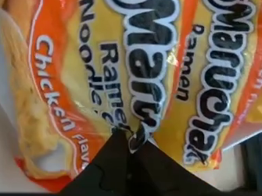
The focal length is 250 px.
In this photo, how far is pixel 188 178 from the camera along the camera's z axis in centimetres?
6.7

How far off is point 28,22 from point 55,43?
0.014 meters

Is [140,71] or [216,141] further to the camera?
[216,141]

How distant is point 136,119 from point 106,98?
15 millimetres

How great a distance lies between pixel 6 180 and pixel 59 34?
0.155 metres

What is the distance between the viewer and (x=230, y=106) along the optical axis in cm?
11.1

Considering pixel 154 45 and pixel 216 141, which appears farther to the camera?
pixel 216 141

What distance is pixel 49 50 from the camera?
0.334 feet

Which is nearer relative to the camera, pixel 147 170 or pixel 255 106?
pixel 147 170

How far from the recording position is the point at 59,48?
10.0 cm

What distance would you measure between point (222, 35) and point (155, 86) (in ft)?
0.120

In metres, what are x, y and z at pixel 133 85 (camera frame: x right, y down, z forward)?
(0.001, -0.005, 0.093)

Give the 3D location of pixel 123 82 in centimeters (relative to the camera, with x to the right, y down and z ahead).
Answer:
(-0.3, -0.6, 9.4)

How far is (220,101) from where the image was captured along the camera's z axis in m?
0.110

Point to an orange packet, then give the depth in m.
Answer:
(161, 50), 0.089 m

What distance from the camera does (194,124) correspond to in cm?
11.4

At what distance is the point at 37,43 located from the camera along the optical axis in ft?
0.333

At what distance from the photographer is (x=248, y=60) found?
0.108 meters
